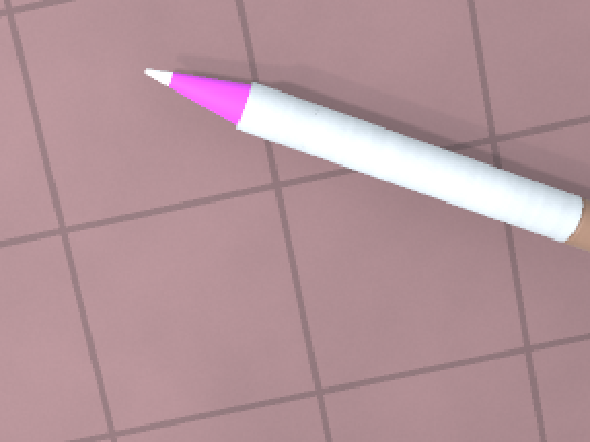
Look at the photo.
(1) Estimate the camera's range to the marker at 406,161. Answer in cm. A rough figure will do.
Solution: 23 cm
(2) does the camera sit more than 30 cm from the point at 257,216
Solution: No
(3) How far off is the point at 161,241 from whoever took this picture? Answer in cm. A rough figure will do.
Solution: 24 cm
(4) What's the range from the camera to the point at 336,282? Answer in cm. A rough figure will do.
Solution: 24 cm
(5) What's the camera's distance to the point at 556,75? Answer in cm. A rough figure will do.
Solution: 24 cm
